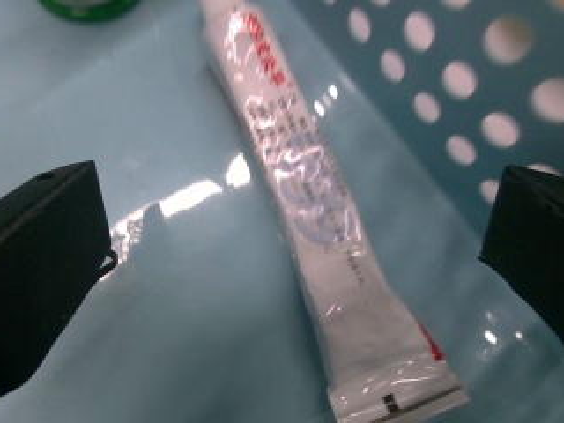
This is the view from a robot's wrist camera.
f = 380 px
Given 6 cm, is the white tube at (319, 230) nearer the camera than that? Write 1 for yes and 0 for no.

0

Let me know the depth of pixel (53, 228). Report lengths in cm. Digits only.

6.7

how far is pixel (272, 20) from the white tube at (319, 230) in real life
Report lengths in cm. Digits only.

7.3

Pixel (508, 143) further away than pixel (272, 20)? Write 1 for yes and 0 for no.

0

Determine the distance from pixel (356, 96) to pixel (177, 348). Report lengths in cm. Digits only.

9.6

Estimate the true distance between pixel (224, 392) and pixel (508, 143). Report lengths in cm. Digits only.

10.0

